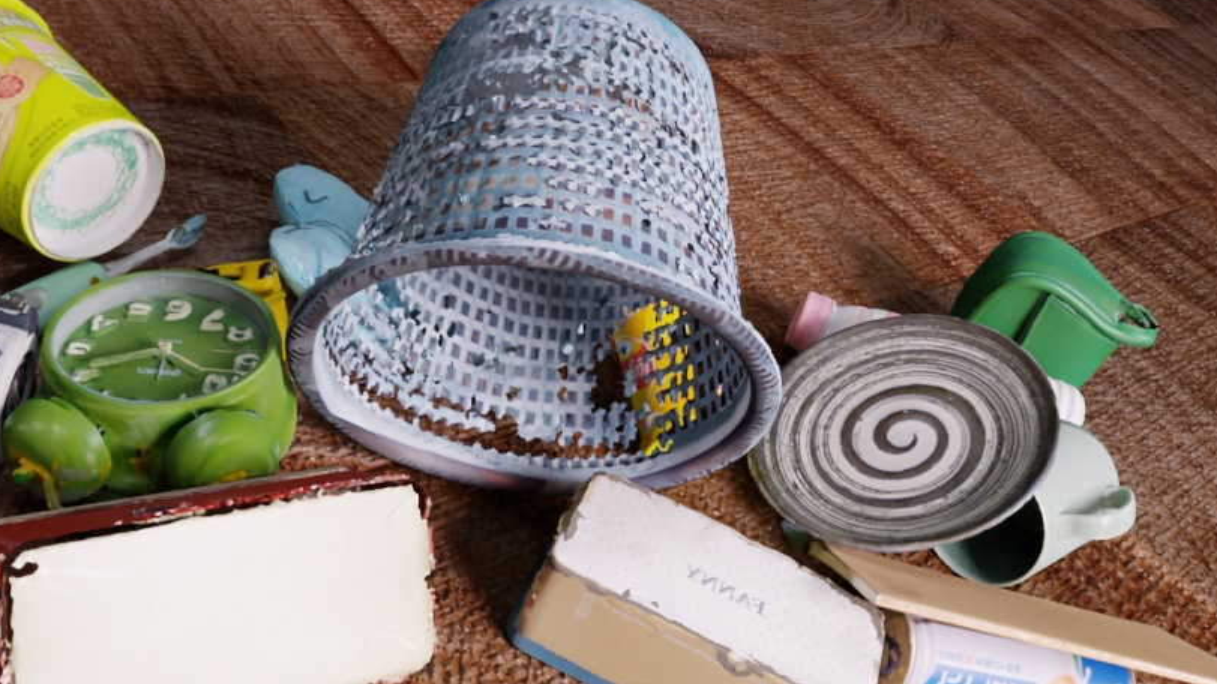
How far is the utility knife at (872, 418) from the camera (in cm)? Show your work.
Edge pixels: (753, 449), (992, 449)
True size parallel to the image plane ≈ 14.5 cm
Apparent size = 992 − 753 = 239 px
Focal length ≈ 1380 px
Distance from the camera = focal length × true size / apparent size = 1380 × 14.5 / 239 = 83.7 cm
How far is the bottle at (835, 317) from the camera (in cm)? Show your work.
Edge pixels: (791, 319), (1084, 398)
True size parallel to the image plane ≈ 20.3 cm
Apparent size = √((1084 − 791)² + (398 − 319)²) = 303 px
Distance from the camera = focal length × true size / apparent size = 1380 × 20.3 / 303 = 92.5 cm
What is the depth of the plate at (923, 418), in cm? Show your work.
Edge pixels: (751, 450), (1056, 447)
True size parallel to the image plane ≈ 17.7 cm
Apparent size = √((1056 − 751)² + (450 − 447)²) = 305 px
Distance from the camera = focal length × true size / apparent size = 1380 × 17.7 / 305 = 80.1 cm
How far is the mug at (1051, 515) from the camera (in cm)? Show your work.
Edge pixels: (964, 578), (1102, 443)
True size parallel to the image plane ≈ 11.5 cm
Apparent size = √((1102 − 964)² + (578 − 443)²) = 193 px
Distance from the camera = focal length × true size / apparent size = 1380 × 11.5 / 193 = 82.2 cm
